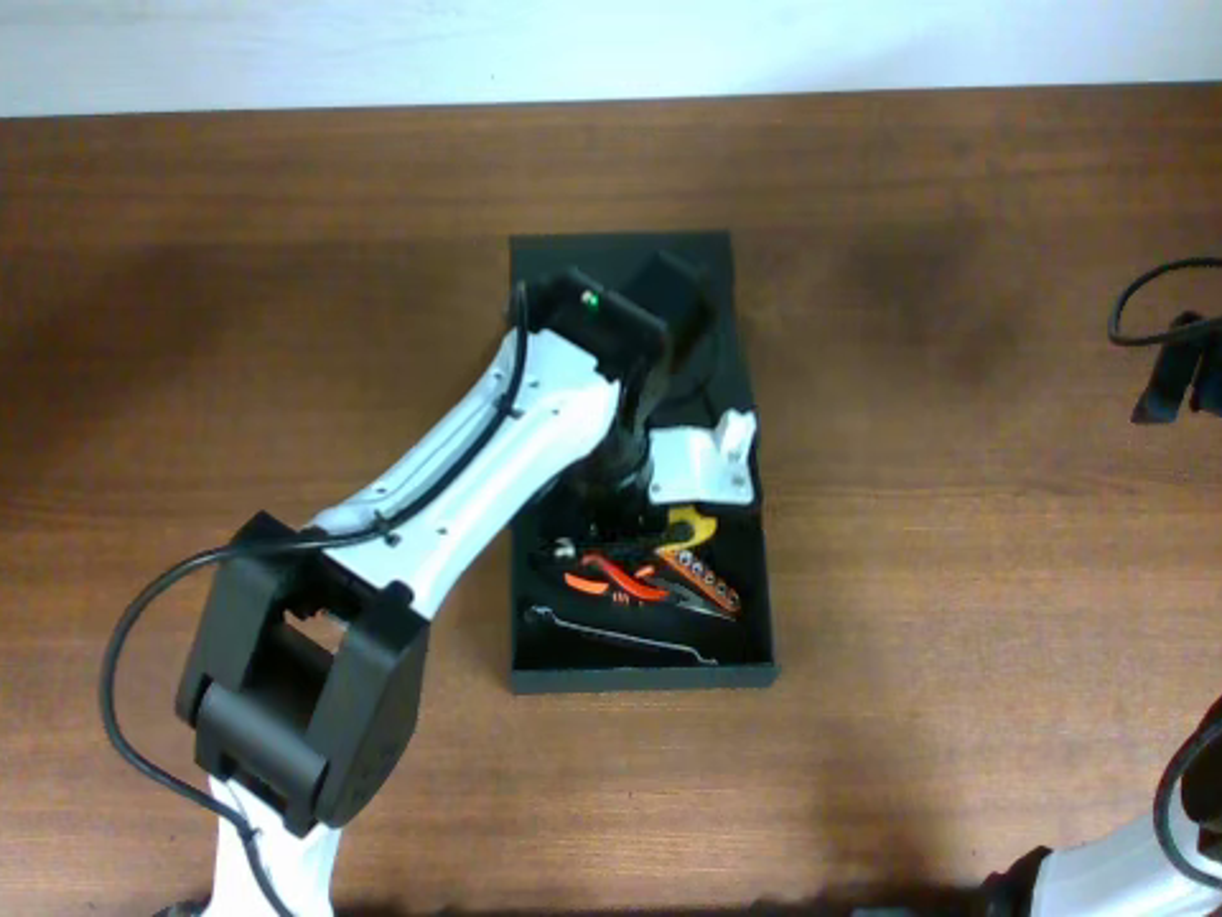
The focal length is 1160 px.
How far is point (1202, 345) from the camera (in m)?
0.70
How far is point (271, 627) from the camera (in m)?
0.53
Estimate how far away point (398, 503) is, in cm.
51.2
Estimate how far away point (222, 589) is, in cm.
48.9
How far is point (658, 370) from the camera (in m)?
0.61
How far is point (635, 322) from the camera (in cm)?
61.0
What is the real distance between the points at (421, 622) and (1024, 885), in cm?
45.3
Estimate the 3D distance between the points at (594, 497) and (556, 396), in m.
0.18
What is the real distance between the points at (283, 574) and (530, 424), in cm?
14.1
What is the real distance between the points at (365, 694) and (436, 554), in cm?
6.7
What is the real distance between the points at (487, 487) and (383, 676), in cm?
10.4
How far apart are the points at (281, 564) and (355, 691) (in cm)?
6.1
